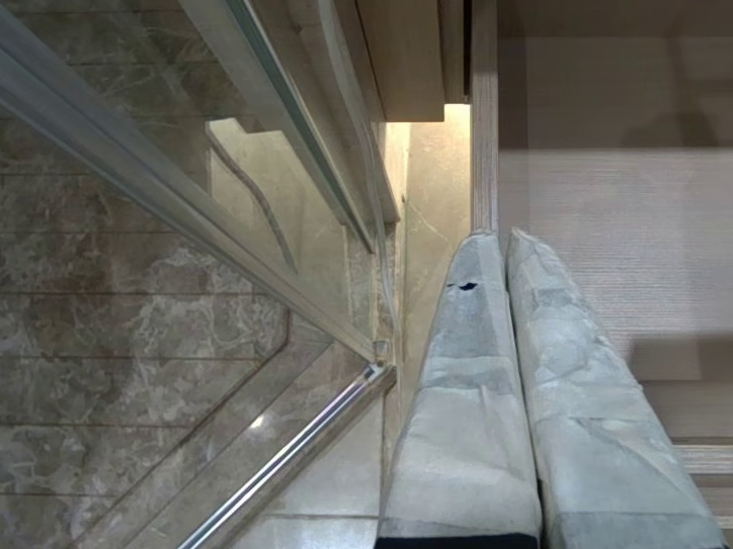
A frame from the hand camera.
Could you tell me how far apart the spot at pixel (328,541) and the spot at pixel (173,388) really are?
9.5in

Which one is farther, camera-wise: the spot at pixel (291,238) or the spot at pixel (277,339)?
the spot at pixel (277,339)

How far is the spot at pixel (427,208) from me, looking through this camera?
31.6in

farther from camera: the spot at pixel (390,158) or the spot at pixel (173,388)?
the spot at pixel (173,388)

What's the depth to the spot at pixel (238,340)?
30.5in

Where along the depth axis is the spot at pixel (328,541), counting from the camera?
28.7in

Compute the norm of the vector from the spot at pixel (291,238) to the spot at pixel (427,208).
15.0in

